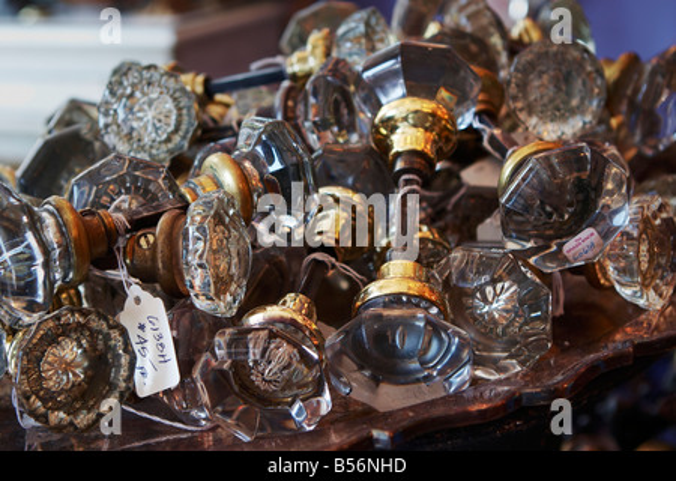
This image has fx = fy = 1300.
1. What's the z-distance of the knob with brass base at column 400, row 343 from the camera?
About 19 inches.
2. Set the gripper width for the knob with brass base at column 400, row 343: how wide is it?
About 2 inches.
3. I'd like to know the width of the round glass knob at column 499, row 308.
About 2 inches.
4. Please report the distance between the lens and the faceted glass knob at column 268, row 372.
About 19 inches.
5. Can you measure the brass collar at column 403, row 284 to the round glass knob at column 499, row 308?
About 2 inches.
